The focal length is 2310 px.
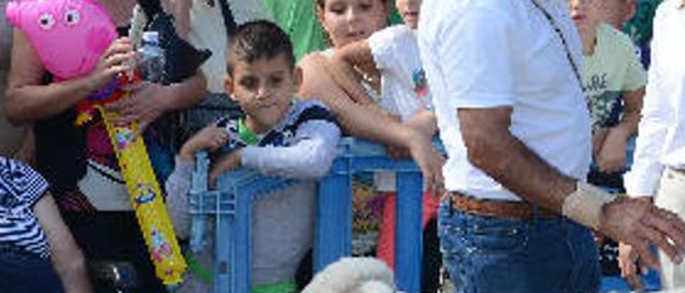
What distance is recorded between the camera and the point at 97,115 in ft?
24.9

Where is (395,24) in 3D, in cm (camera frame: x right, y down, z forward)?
(19, -45, 849)

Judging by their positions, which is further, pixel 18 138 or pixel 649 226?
pixel 18 138

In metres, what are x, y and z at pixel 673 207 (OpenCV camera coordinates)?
(0.97, 0.18, 6.72)

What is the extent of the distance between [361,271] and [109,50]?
1.74 m

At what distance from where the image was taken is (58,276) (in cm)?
729

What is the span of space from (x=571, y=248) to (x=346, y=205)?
1.21 metres

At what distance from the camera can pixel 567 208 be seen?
227 inches

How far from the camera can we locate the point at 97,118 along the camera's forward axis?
7.60 metres

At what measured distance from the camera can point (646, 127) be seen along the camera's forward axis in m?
6.85

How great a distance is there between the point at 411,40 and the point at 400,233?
32.4 inches

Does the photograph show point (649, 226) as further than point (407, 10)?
No

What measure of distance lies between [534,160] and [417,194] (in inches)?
55.5

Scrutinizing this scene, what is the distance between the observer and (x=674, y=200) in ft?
22.0

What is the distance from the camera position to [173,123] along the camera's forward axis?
307 inches

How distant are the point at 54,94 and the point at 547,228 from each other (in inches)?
81.6

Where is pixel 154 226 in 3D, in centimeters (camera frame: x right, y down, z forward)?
(-59, 25, 735)

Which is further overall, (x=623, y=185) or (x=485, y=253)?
(x=623, y=185)

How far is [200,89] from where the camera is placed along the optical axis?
25.4ft

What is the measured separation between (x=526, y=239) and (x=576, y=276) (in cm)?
27

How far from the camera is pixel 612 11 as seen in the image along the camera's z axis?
818 cm
